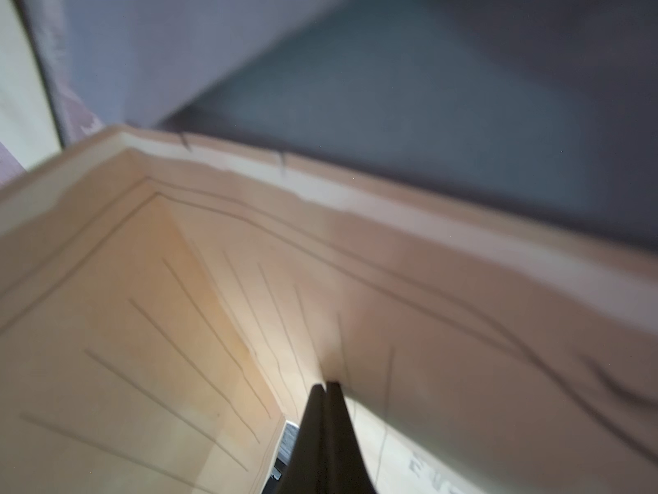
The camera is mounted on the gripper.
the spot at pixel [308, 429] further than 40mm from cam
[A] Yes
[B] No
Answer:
[A] Yes
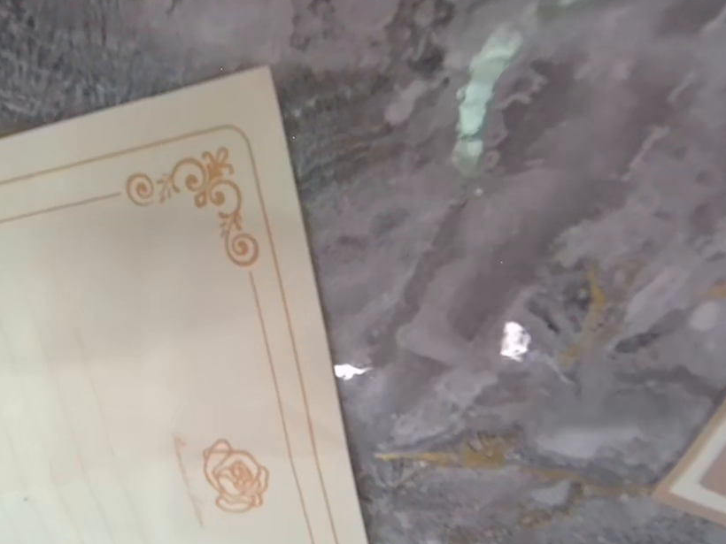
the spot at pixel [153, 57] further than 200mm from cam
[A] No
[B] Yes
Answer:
[A] No
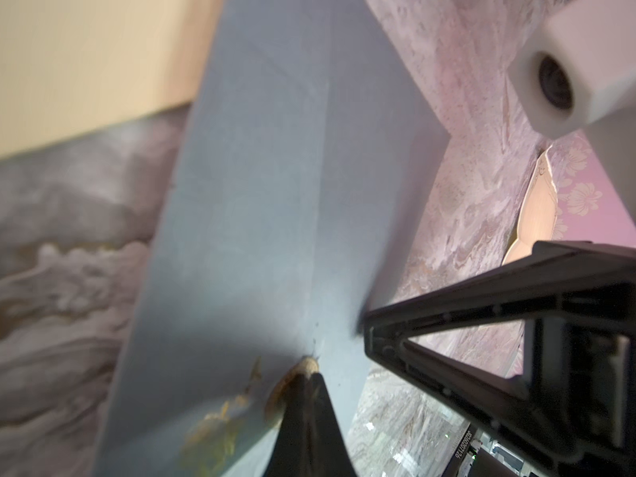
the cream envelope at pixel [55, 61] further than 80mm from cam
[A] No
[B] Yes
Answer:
[A] No
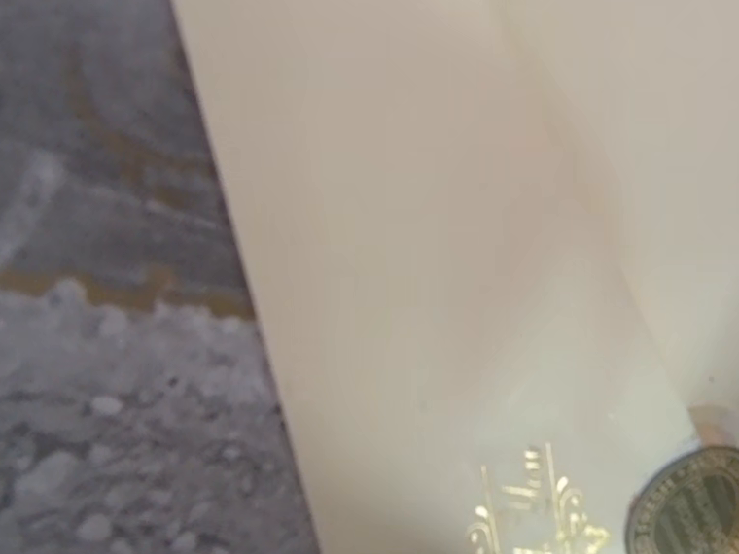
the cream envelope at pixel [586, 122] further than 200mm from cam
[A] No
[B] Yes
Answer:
[A] No
